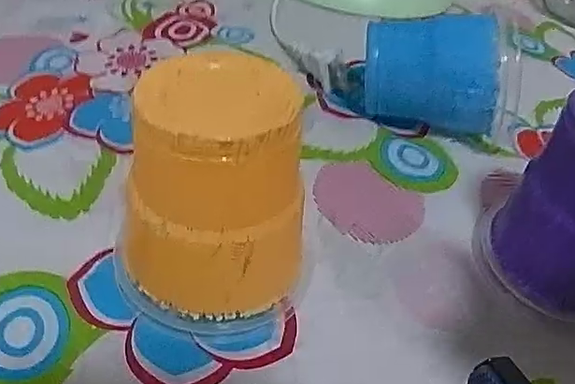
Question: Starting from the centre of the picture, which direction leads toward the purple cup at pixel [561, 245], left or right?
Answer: Right

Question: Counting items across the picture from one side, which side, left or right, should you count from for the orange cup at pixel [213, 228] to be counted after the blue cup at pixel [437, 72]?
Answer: Right

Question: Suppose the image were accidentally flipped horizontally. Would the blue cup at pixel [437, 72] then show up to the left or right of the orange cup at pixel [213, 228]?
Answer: Left

